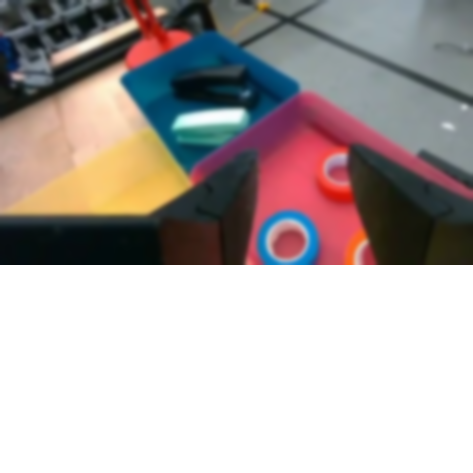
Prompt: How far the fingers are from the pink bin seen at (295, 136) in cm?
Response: about 30.0 cm

